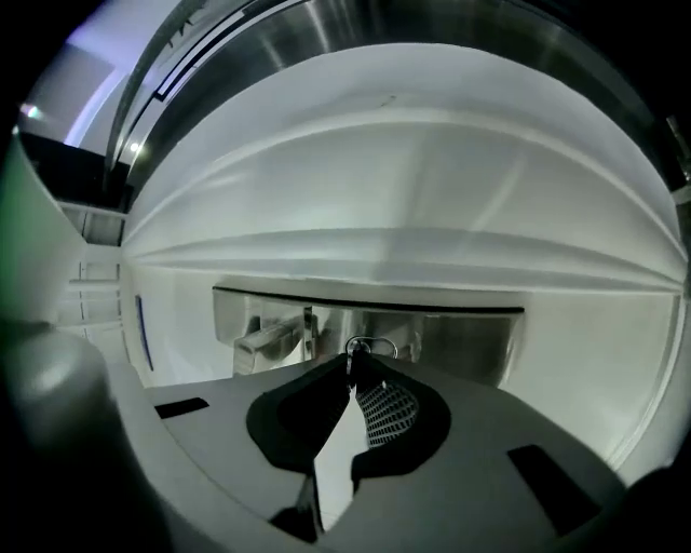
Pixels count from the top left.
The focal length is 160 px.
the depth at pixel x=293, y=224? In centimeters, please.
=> 10.5
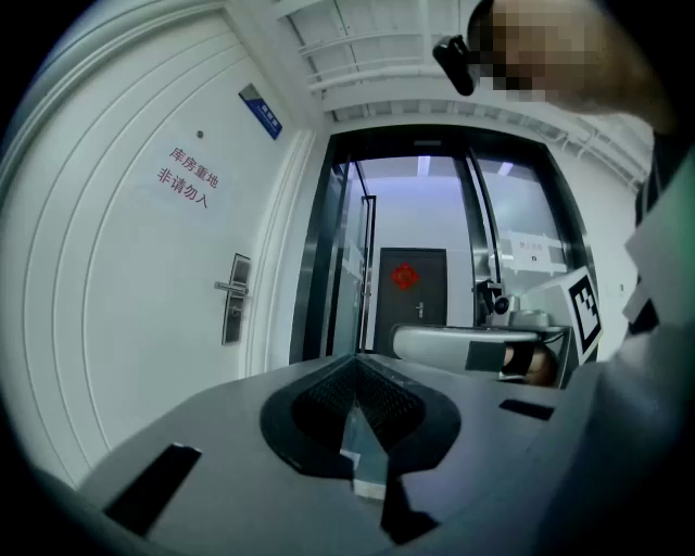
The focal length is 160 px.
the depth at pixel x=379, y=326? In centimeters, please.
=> 327.5
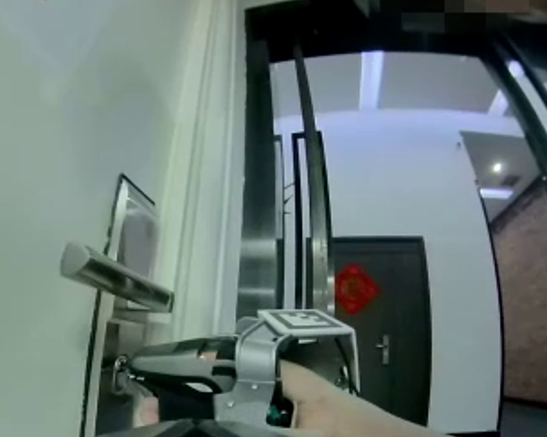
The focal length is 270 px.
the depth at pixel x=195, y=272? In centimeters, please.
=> 34.3
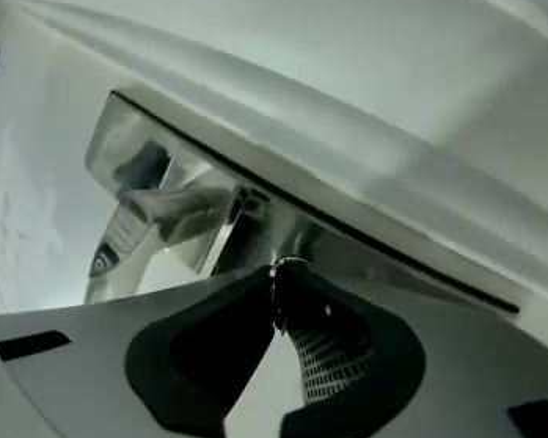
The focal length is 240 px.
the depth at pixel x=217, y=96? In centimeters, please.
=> 10.5
